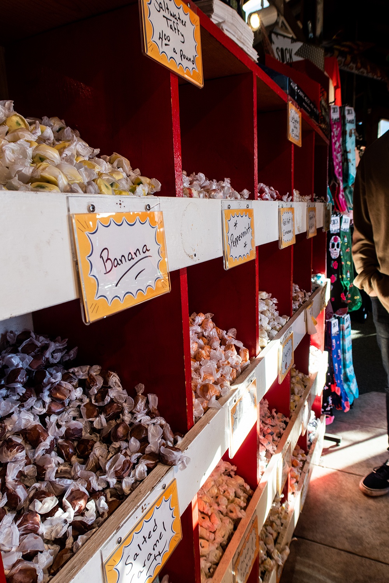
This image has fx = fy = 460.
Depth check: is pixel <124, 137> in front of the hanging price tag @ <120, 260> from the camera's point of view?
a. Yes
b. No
b. No
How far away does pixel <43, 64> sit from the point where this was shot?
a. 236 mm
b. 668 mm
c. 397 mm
b. 668 mm
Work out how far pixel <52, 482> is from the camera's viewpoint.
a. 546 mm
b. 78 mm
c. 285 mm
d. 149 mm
a. 546 mm
